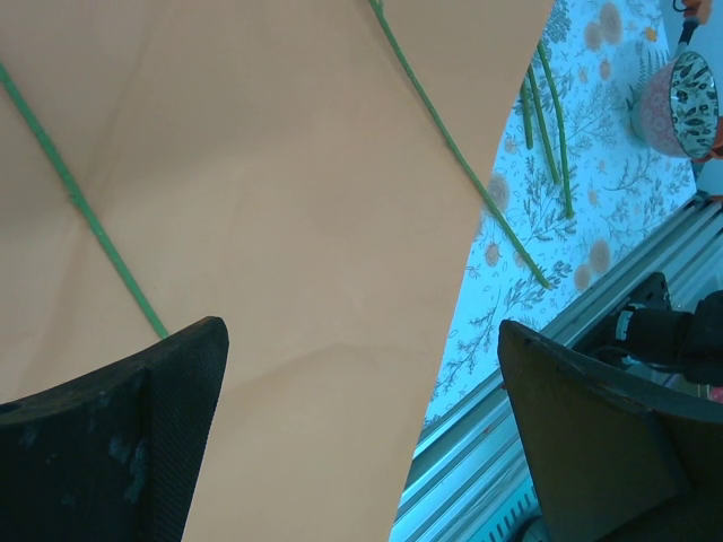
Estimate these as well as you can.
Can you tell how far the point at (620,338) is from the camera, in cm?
~49.4 cm
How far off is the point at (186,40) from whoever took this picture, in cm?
~26.8 cm
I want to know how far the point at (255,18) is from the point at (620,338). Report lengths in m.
~0.483 m
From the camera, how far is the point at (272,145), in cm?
~29.8 cm
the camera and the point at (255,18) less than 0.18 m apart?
no
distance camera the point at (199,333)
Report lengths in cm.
~12.8 cm
